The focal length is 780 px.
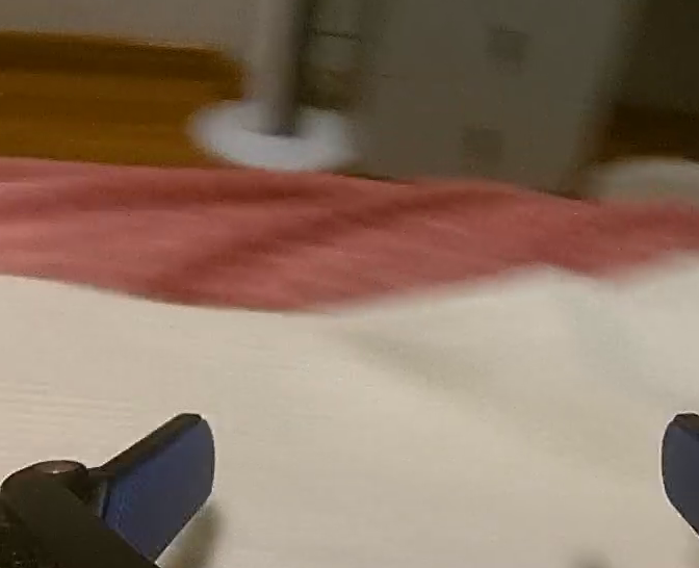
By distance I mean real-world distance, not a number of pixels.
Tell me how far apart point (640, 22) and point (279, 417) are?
64.39 inches

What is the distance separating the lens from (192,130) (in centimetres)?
146.4

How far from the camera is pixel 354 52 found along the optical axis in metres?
1.29

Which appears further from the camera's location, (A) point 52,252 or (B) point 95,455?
(A) point 52,252

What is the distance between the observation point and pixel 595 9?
1.15 metres

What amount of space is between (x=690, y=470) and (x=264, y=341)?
150 mm

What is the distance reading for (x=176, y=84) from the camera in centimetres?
160.6

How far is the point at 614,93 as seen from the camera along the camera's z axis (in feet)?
5.55

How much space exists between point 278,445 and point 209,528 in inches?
1.34

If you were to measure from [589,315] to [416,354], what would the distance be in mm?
72

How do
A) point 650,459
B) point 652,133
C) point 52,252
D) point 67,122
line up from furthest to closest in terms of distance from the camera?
point 652,133
point 67,122
point 52,252
point 650,459

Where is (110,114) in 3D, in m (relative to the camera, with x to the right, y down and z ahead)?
(-0.478, -0.327, 1.480)

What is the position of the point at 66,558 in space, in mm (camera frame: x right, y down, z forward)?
(-32, 30, 79)

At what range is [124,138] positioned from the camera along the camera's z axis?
1.41 meters

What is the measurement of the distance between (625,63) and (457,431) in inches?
64.17

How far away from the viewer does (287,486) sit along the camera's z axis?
20.3 centimetres

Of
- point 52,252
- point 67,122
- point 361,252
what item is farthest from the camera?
point 67,122

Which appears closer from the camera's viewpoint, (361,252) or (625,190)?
(361,252)

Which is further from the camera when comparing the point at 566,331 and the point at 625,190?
the point at 625,190

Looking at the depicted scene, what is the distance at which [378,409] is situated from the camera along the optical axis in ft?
0.75

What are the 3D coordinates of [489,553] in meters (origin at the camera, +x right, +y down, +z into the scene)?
(0.035, 0.071, 0.194)

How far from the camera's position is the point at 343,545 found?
0.628 ft

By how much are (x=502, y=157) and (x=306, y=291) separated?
1.09 metres
